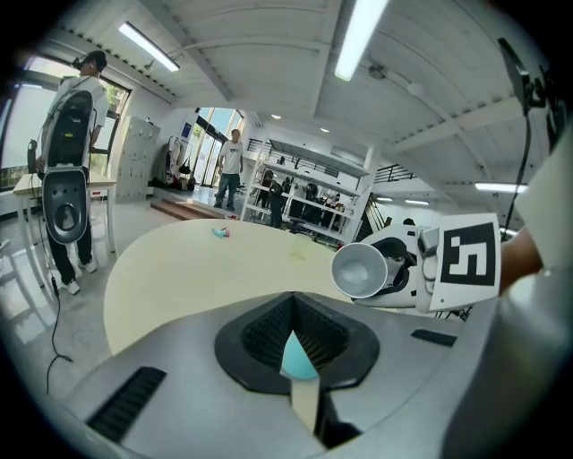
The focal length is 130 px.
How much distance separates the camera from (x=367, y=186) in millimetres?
2456

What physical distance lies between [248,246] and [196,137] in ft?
19.367

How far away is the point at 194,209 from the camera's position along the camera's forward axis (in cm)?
262.2

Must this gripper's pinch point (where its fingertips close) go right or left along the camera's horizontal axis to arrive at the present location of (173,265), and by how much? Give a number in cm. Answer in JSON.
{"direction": "left", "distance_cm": 31.3}

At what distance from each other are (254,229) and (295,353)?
67.1 centimetres

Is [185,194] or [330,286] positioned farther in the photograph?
[185,194]

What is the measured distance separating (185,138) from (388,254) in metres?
5.524

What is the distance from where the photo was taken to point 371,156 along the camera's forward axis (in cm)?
236.8

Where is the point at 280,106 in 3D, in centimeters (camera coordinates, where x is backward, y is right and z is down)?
(-222.2, -17.3, -250.8)

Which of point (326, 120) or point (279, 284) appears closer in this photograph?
point (279, 284)

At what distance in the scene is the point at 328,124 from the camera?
7.587 ft

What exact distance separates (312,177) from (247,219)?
1358 mm

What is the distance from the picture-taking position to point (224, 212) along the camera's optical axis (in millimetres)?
2860

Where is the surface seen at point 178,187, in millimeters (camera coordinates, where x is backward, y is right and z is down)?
(-3505, -3506, -1283)

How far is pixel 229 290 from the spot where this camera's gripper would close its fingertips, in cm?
25.9

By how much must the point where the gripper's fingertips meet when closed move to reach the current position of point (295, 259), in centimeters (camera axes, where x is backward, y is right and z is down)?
(-47.6, 2.2, 8.5)

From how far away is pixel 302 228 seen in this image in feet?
7.335

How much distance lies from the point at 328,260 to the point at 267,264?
1.164 ft

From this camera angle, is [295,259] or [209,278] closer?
[209,278]

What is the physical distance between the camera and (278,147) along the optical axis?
237.1 cm

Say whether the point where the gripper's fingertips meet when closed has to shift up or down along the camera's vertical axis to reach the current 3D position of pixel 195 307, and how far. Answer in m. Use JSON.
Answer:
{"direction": "down", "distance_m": 0.103}

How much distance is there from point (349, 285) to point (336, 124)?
3.187 m

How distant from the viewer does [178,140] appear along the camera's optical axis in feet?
9.297

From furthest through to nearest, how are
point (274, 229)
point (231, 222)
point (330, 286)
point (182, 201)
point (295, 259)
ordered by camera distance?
point (182, 201), point (274, 229), point (231, 222), point (295, 259), point (330, 286)

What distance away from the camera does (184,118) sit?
2849 mm

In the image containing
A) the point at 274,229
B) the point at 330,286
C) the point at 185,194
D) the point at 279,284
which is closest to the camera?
the point at 279,284

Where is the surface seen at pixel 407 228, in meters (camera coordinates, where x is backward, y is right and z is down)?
(-0.151, 0.163, 0.000)
